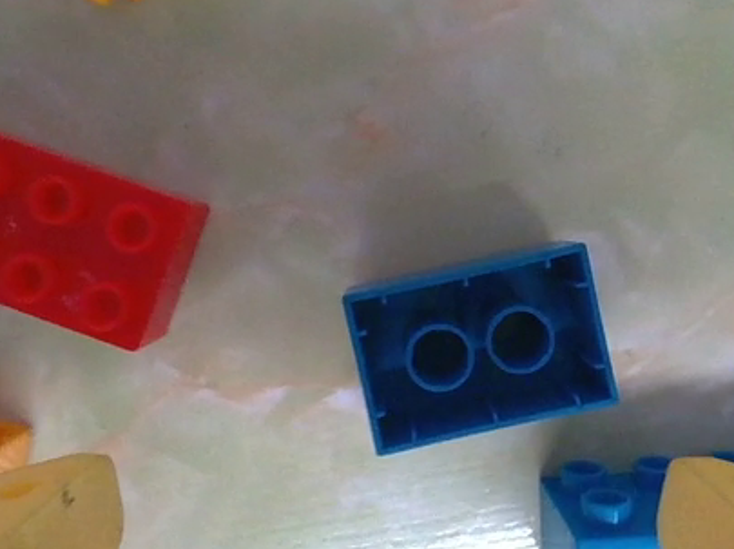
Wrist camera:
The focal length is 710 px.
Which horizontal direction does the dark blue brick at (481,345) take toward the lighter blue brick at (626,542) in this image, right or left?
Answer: right
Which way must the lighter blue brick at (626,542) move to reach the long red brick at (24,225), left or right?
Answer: left
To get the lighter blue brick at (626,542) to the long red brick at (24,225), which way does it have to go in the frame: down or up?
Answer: up
